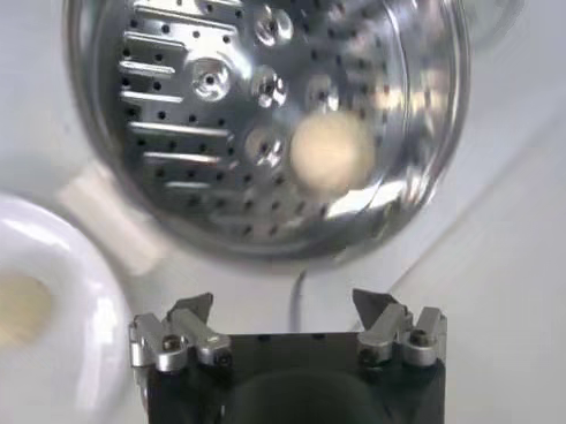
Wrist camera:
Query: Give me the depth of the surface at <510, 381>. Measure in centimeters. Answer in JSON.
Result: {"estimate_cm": 64.1}
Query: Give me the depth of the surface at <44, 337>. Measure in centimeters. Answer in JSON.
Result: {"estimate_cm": 42.3}
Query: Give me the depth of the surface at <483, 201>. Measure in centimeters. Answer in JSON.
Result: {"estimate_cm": 59.8}
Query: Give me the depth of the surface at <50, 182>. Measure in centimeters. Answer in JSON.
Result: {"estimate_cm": 42.0}
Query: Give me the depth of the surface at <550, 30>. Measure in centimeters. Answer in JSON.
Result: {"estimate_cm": 62.1}
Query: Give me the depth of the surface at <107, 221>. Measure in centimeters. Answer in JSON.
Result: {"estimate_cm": 26.1}
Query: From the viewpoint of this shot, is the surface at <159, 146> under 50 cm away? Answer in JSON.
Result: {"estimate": true}
